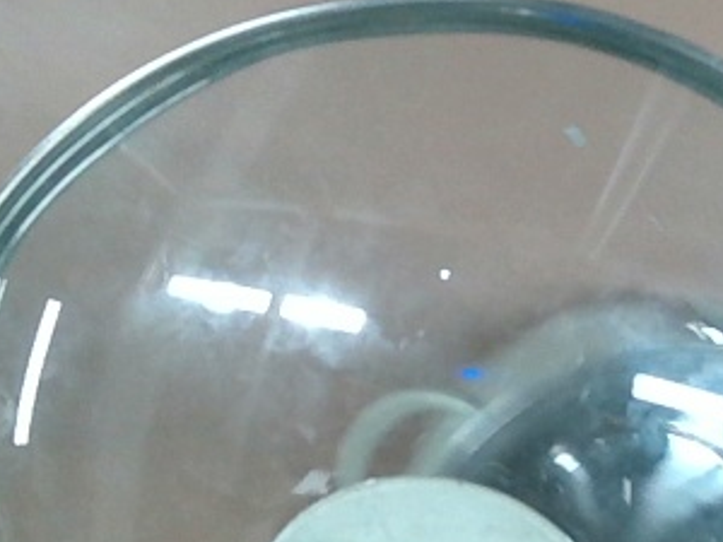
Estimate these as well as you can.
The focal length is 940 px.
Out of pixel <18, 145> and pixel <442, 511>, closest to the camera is pixel <442, 511>.
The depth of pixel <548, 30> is 18 cm.
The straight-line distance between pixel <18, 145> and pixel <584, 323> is 41 cm.
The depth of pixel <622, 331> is 20 cm.
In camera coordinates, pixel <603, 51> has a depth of 19 cm.
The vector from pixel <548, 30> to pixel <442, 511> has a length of 9 cm.
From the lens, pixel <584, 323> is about 20 cm away.
